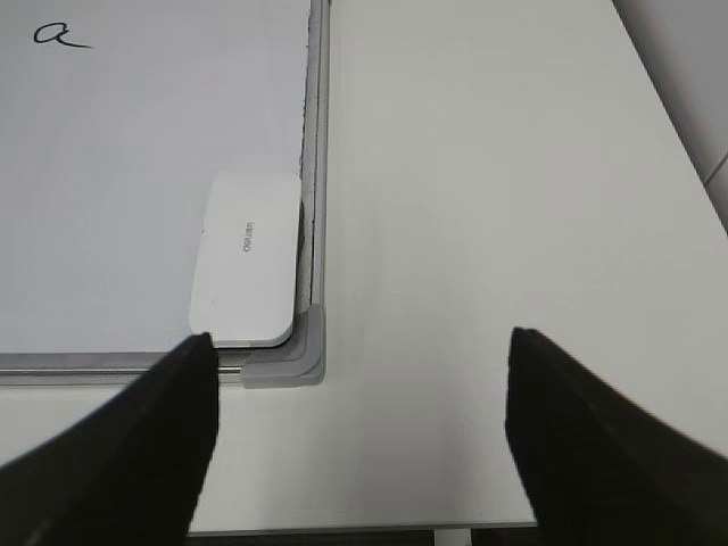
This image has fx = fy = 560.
the worktop at 477,204 camera range (mm)	416
the worktop at 477,204 distance from pixel 256,142 (mm)	177
closer to viewer pixel 15,441 vs pixel 248,131	pixel 15,441
pixel 256,142 vs pixel 427,437 nearer	pixel 427,437
pixel 625,243 z-depth (mm)	395
real distance pixel 353,449 to pixel 248,131 (mm)	261
pixel 606,336 depth (from camera) (mm)	353
